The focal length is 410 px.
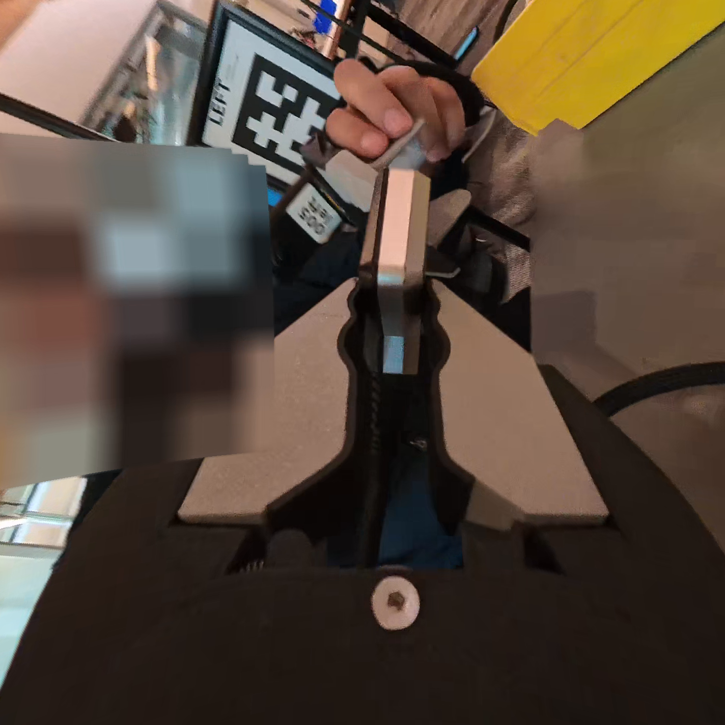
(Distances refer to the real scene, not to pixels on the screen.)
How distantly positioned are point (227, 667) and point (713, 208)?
26.3 centimetres

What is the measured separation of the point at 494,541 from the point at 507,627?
1.3cm

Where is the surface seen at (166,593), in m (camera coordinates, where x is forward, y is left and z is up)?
(0.060, 0.025, -0.030)

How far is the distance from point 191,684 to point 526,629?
0.04 metres

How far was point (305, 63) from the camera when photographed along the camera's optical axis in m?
0.60

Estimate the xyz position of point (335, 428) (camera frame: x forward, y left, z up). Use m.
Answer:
(0.080, 0.005, -0.012)

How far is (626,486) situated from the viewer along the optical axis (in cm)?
6.7

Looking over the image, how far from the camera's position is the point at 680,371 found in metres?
0.18

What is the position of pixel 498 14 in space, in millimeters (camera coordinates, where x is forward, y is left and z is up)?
(2250, -842, 2148)

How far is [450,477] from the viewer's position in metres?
0.07

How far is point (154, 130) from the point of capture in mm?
3942

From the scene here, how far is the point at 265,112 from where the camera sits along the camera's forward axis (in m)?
0.66

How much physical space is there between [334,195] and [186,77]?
5.10 meters

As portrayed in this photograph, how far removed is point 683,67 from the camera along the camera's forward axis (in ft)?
0.72

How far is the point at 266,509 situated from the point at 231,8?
2.428 feet

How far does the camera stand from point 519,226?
1.53 metres

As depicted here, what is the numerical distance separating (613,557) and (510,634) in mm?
21

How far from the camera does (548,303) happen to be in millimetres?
281
